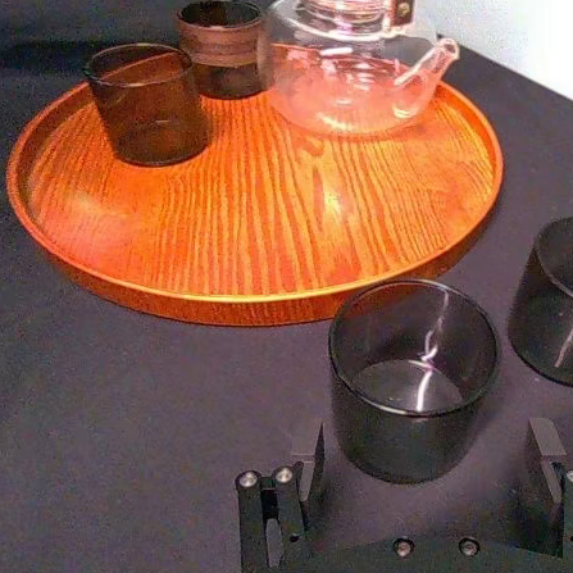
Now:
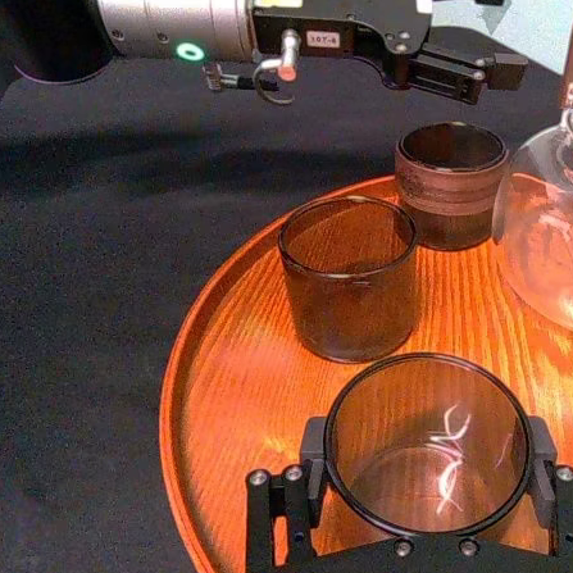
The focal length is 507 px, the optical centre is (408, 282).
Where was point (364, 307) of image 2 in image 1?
[162, 114]
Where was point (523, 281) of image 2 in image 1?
[283, 101]
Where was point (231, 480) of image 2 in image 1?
[81, 232]
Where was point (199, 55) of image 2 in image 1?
out of view
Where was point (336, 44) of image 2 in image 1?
out of view
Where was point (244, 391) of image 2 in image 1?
[79, 189]
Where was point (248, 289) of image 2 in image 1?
[66, 133]
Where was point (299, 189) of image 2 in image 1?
hidden
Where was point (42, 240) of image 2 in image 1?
out of view
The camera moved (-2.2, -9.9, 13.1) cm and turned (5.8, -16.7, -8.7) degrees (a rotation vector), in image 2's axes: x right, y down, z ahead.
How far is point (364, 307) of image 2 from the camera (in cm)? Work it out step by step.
Same point in image 1: (162, 114)
Lens distortion: small
Corrected for the turn = (162, 114) rotated by (-5.8, 16.7, 8.7) degrees = (351, 160)
Disparity in y = 160 − 307 = -147 px
Pixels from centre = 160 − 282 = -122 px
Depth = (focal length × move down − pixels from centre × move ahead) / disparity = (507 × (-9.9) − (-122) × 13.1) / (-147) = (-5019.3 − (-1598.2)) / (-147) = -3421.1 / (-147) = 23.3 cm
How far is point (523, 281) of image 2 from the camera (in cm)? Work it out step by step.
Same point in image 1: (283, 101)
Lens distortion: small
Corrected for the turn = (283, 101) rotated by (-5.8, 16.7, 8.7) degrees = (458, 155)
Disparity in y = 155 − 281 = -126 px
Pixels from centre = 155 − 282 = -127 px
Depth = (focal length × move down − pixels from centre × move ahead) / disparity = (507 × (-9.9) − (-127) × 13.1) / (-126) = (-5019.3 − (-1663.7)) / (-126) = -3355.6 / (-126) = 26.6 cm
